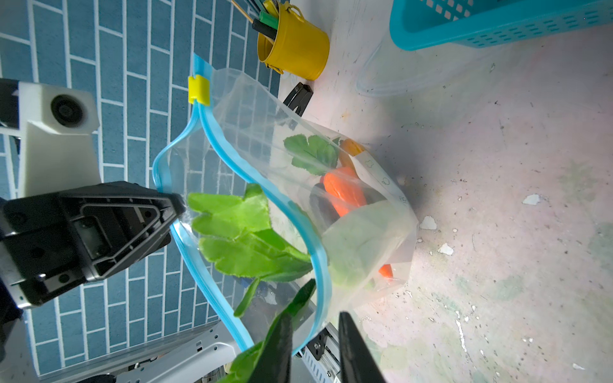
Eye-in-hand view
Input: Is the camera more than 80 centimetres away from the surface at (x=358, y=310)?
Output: Nope
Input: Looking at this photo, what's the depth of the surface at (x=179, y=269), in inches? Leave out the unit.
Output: 25.1
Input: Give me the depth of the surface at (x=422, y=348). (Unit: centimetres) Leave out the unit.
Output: 29.1
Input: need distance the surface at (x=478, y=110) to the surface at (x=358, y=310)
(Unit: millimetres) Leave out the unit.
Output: 324
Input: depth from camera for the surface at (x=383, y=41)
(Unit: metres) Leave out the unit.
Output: 0.339
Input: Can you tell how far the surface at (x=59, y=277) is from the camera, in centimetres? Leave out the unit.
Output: 14.2
